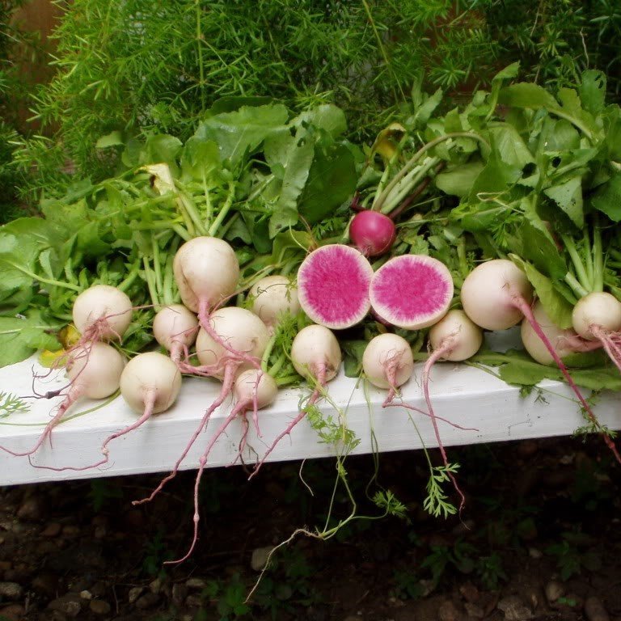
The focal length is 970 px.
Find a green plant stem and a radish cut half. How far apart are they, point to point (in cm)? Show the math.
Green plant stem: pixel (419, 156), depth ≈ 88.1 cm
Radish cut half: pixel (335, 286), depth ≈ 84.8 cm
Difference across the image ≈ 14.3 cm
Depth difference = 88.1 - 84.8 = 3.3 cm
Straight-line distance = √(difference across the image² + depth difference²) = √(14.3² + 3.3²) = 14.7 cm
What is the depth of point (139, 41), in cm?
99.1
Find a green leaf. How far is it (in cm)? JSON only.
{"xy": [242, 129], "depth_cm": 93.4}
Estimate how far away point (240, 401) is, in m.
0.77
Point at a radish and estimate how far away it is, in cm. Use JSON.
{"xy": [508, 307], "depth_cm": 79.0}
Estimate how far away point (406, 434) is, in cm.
79.8
